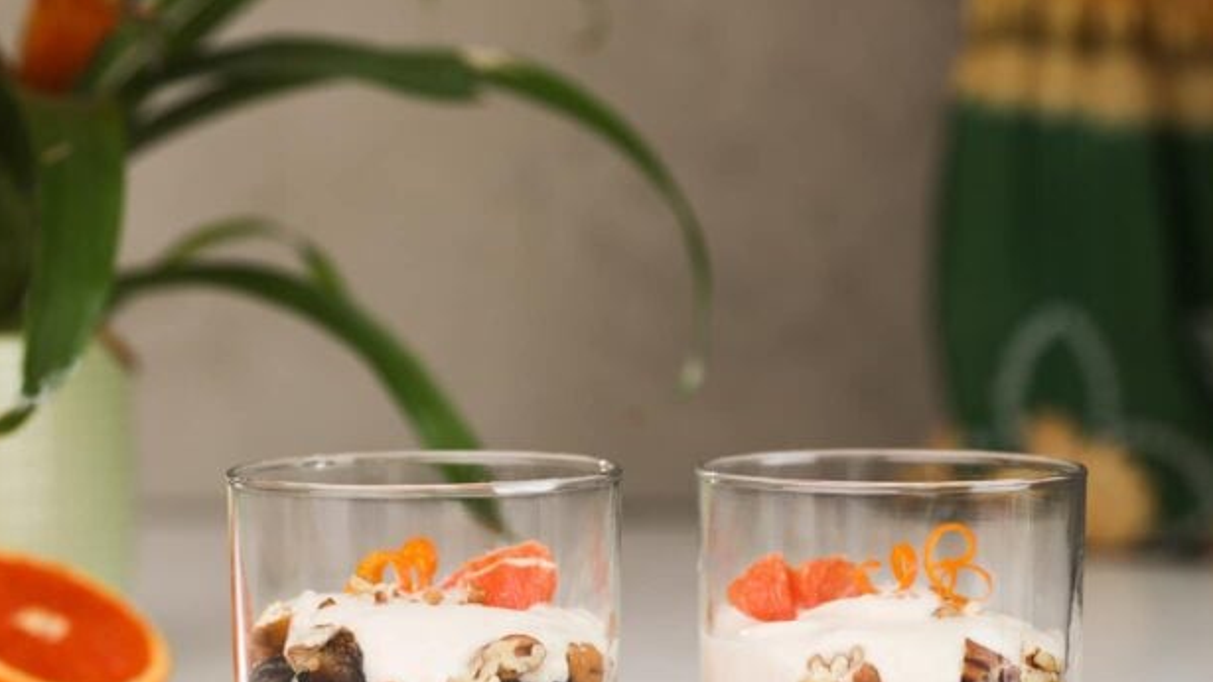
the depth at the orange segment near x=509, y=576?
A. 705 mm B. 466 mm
A
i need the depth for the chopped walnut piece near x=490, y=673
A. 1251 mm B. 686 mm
B
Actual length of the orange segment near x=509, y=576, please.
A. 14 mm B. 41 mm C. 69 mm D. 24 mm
D
